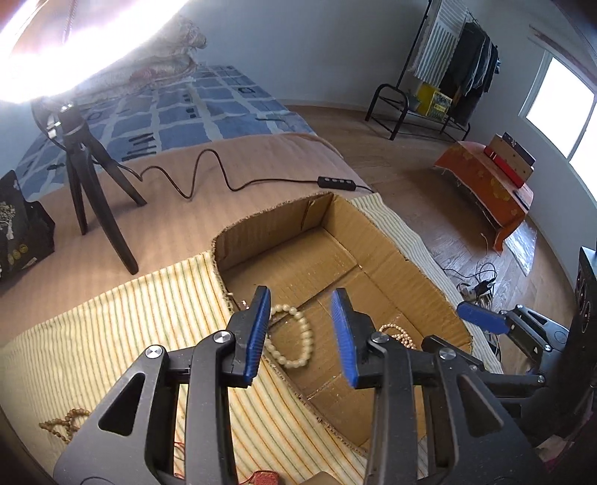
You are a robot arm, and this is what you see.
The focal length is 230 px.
From this vantage point, how far off is point 265,148?
0.433 m.
What's the depth of point 225,231 in this frame?
0.205 m.
Could you figure out which of point 371,62 and point 353,254 is farther away?
Point 371,62.
How much distance lies between point 265,148 and point 309,260, point to point?
0.270 m.
What's the camera depth reading for point 353,137?
1.377 m.
i need the depth for point 309,260
0.276 m.
